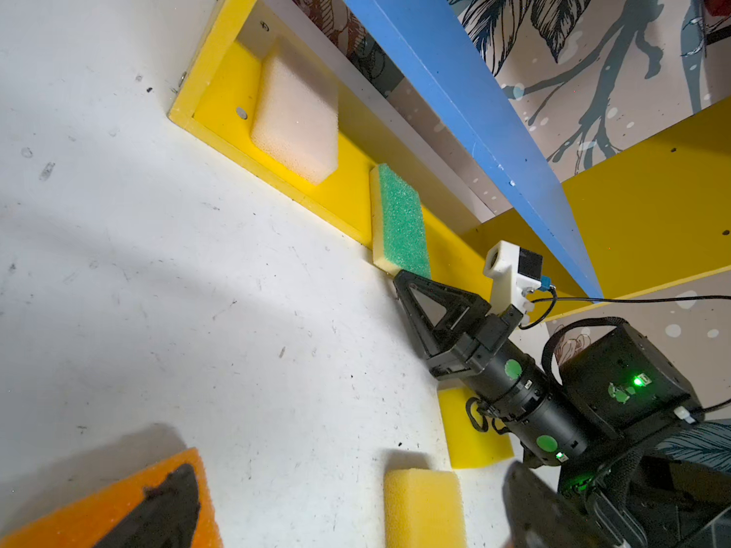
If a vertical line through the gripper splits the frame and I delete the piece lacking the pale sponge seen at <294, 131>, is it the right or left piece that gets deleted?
Right
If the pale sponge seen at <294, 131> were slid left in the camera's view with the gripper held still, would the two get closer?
No
